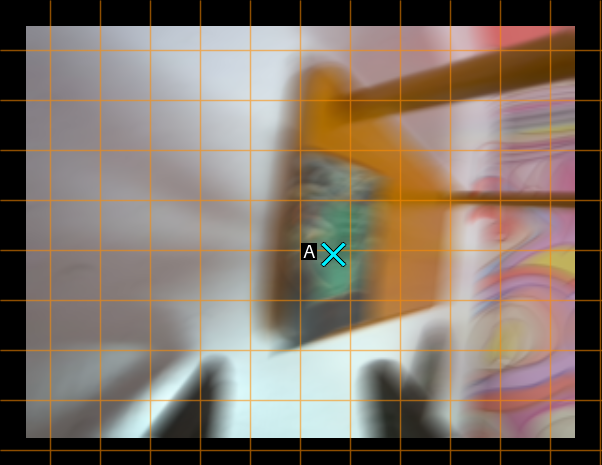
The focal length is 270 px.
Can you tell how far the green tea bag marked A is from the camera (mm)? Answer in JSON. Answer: {"result_mm": 143}
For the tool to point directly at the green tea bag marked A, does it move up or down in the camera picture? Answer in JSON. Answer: {"result": "up"}
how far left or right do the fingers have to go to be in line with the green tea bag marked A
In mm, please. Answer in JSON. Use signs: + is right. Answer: {"right_mm": 20}
